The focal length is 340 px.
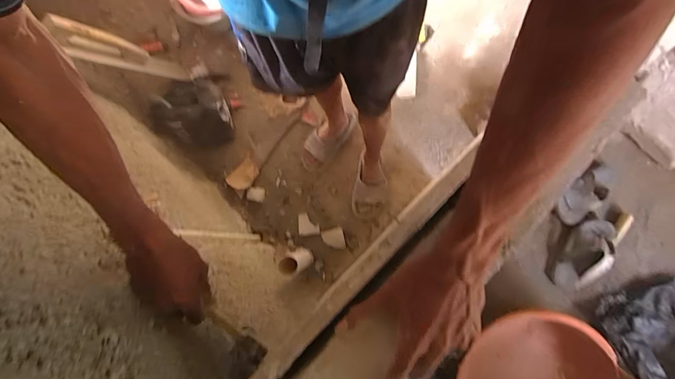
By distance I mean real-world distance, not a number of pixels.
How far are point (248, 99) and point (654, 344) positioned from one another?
1.712 meters

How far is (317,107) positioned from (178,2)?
647 millimetres

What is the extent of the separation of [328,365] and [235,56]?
135.6cm

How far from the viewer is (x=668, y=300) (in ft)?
4.091

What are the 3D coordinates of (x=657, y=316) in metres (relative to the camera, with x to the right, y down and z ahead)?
(1.115, 0.443, 1.235)

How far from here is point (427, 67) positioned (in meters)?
1.385

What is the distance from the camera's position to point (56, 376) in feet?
0.859

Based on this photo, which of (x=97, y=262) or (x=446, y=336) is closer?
(x=446, y=336)

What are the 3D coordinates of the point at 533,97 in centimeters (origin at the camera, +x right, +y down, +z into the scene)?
(12.8, -6.0, 22.4)

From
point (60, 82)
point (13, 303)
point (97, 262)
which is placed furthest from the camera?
point (97, 262)

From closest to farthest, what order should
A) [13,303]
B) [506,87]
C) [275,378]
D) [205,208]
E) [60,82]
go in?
1. [506,87]
2. [13,303]
3. [60,82]
4. [275,378]
5. [205,208]

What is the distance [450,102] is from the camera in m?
1.342

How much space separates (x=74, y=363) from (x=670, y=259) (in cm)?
173.0

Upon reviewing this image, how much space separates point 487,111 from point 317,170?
0.696 meters

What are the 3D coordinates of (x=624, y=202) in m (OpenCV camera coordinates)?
(1.051, 0.044, 1.285)

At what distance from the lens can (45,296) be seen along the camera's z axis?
1.023ft

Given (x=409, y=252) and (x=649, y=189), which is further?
(x=649, y=189)

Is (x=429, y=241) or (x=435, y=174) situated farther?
(x=435, y=174)

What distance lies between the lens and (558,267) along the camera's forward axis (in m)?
1.236

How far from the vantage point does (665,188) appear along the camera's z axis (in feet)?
4.236

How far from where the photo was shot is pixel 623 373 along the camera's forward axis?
41.15 inches

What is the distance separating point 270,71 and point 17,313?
20.38 inches

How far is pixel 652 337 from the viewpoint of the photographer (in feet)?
3.974
